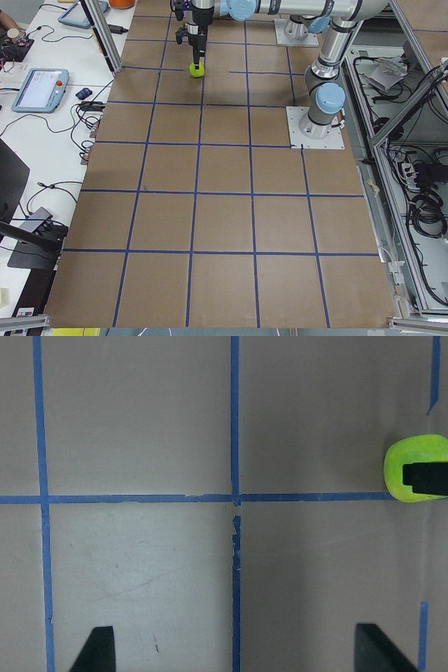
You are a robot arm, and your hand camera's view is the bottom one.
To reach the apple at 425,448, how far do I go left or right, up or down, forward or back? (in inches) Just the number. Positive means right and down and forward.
[9, -3, 11]

